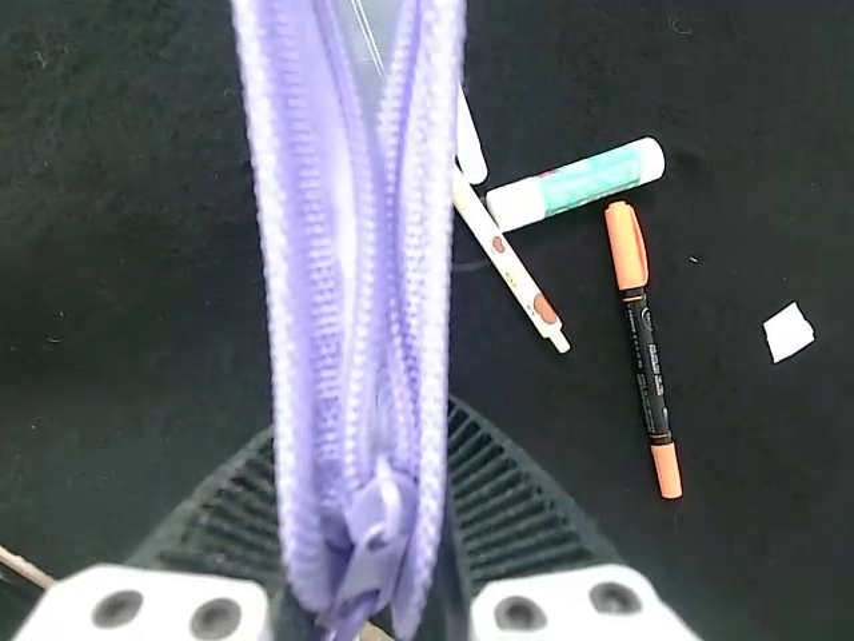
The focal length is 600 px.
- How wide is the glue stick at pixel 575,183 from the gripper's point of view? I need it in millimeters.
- Maybe 19 millimeters.
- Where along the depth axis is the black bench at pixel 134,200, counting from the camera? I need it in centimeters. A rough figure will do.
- I'd estimate 26 centimeters.
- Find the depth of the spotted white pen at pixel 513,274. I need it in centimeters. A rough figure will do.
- Maybe 27 centimeters.
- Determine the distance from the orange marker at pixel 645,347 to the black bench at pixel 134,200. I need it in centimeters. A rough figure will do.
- Best guess: 24 centimeters.
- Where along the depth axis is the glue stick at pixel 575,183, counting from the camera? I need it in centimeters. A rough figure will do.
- Estimated at 27 centimeters.
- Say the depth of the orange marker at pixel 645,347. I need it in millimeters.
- The orange marker at pixel 645,347 sits about 281 millimeters away.
